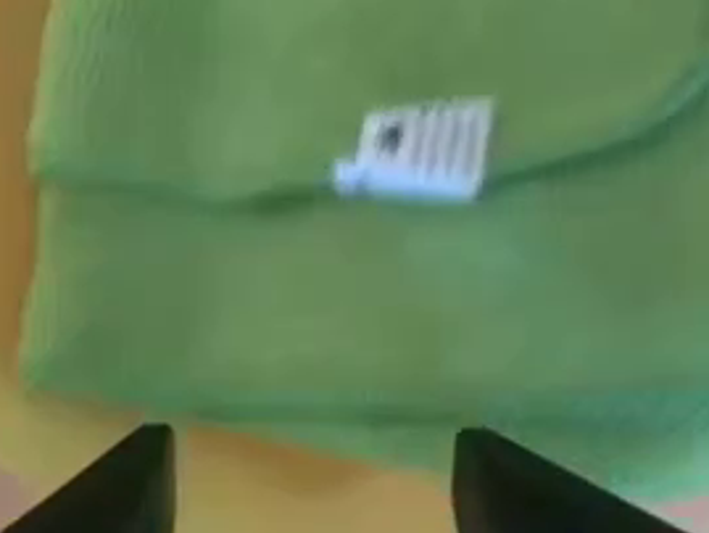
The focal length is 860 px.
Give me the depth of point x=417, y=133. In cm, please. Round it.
The depth is 17 cm.

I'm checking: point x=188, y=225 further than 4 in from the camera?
Yep.

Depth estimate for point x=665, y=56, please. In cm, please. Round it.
About 18 cm.

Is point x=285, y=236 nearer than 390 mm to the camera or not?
Yep.

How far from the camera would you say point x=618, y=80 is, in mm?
Maybe 181 mm.

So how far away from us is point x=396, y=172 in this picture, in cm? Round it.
It's 17 cm away.

